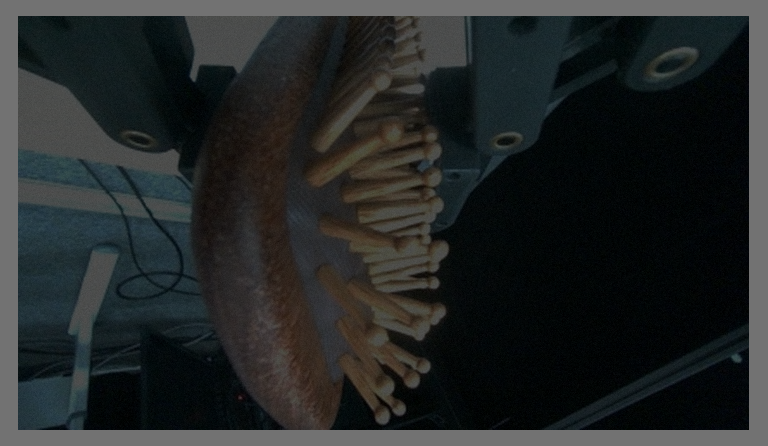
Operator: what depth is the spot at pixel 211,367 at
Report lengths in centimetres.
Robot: Approx. 173.6 centimeters.
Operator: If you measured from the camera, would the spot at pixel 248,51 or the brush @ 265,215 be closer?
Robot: The brush @ 265,215.
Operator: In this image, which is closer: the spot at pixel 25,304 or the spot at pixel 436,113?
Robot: The spot at pixel 436,113.
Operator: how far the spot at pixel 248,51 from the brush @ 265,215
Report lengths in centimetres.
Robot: Approx. 31.5 centimeters.
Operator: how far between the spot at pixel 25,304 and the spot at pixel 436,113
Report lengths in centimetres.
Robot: Approx. 168.5 centimeters.
